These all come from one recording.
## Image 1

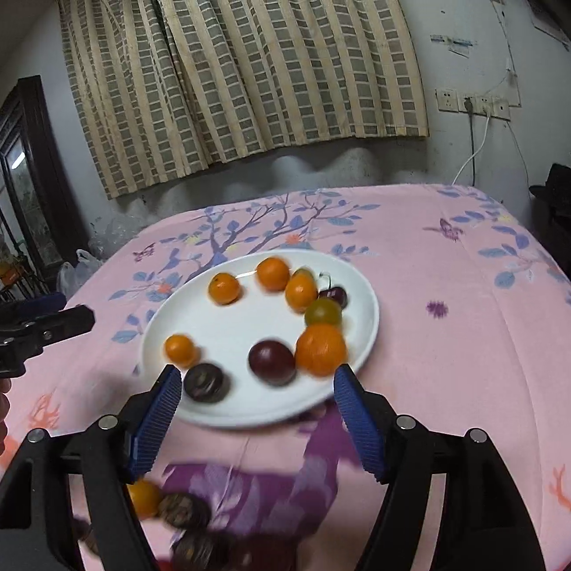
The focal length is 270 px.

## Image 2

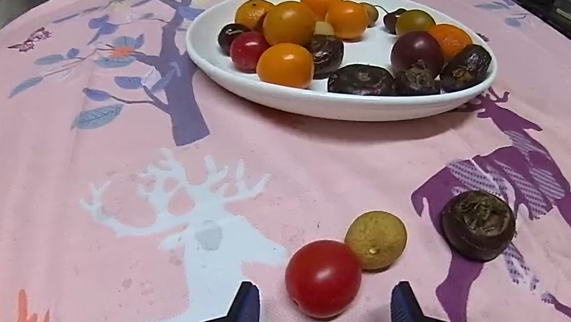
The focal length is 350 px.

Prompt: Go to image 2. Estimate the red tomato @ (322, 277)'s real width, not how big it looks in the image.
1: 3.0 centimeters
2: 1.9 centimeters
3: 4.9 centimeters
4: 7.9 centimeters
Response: 1

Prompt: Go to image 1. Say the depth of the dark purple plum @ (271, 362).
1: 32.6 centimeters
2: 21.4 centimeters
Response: 2

